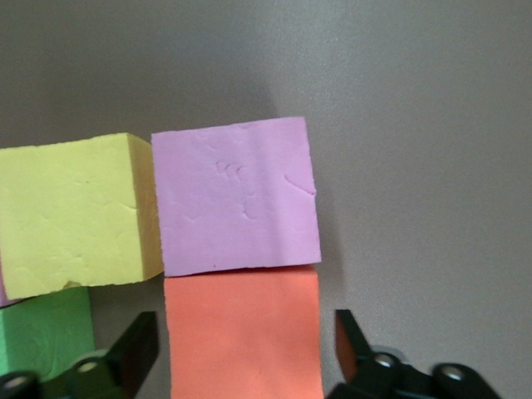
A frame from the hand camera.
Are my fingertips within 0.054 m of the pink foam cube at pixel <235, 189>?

No

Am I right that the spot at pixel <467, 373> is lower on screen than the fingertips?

Yes

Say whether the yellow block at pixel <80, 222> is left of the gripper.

Yes

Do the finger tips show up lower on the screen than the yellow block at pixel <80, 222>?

Yes

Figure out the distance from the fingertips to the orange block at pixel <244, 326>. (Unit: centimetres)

3.9 cm

